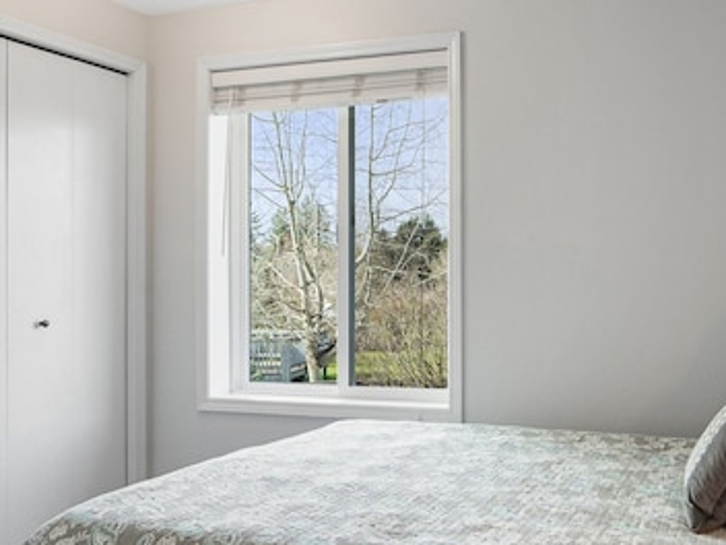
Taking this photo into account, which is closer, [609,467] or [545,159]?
[609,467]

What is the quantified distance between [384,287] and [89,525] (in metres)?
2.29

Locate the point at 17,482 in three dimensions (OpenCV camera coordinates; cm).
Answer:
(-140, 85, 384)

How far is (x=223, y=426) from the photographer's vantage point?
14.3 ft

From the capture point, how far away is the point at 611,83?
12.0ft

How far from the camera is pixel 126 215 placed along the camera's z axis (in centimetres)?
443

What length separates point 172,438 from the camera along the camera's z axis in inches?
176

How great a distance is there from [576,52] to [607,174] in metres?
0.51

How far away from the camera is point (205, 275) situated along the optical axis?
14.4 feet

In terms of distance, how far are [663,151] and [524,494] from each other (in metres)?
1.71

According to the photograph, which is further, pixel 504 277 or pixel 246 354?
pixel 246 354

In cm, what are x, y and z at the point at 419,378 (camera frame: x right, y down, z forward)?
(26, 48, 420)

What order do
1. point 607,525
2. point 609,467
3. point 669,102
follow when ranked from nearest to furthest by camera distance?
point 607,525 → point 609,467 → point 669,102

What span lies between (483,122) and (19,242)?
1960 millimetres

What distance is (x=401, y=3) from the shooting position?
4.02 m

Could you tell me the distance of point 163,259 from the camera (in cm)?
449

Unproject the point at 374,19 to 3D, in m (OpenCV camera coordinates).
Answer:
(0.05, -1.10, 4.08)

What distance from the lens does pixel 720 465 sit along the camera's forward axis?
2080 millimetres

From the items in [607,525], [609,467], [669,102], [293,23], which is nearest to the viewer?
[607,525]

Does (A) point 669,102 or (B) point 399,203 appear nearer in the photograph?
(A) point 669,102

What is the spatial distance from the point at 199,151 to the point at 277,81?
499 millimetres

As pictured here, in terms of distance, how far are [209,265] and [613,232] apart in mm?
1861

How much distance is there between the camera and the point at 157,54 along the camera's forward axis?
14.8 ft
